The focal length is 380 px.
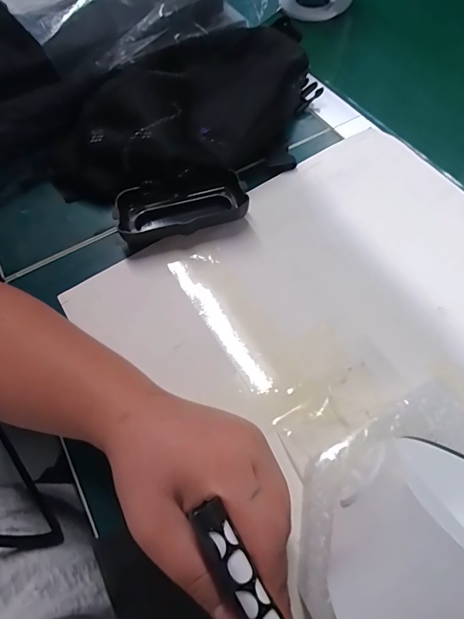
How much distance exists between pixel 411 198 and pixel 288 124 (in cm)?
13.9

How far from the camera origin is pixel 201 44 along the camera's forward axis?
0.378 m

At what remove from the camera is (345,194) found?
0.343 metres

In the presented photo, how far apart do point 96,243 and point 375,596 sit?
0.300 m

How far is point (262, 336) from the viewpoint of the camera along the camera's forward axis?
295 millimetres

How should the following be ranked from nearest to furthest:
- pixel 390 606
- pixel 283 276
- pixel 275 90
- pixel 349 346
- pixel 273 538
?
pixel 390 606 < pixel 273 538 < pixel 349 346 < pixel 283 276 < pixel 275 90

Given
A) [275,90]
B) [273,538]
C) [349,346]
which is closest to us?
[273,538]

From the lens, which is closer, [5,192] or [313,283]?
[313,283]

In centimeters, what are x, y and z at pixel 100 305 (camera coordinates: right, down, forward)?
(-10.6, -0.5, 30.4)

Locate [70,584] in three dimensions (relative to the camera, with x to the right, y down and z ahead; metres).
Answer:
(-0.094, 0.158, 0.233)

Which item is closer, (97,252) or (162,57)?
(97,252)

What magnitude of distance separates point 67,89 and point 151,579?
40.7 cm

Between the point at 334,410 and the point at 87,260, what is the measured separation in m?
0.230

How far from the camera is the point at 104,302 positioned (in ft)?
1.002

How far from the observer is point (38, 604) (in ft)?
0.666

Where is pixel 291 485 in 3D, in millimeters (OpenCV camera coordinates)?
(37, 107, 246)

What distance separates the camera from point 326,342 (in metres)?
0.289

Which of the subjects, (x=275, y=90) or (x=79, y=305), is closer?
(x=79, y=305)

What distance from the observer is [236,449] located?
180mm

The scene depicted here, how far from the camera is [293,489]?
0.245m

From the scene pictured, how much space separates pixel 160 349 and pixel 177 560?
14.3 centimetres

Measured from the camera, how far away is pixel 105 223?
0.339m

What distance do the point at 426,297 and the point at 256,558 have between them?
23.0 centimetres
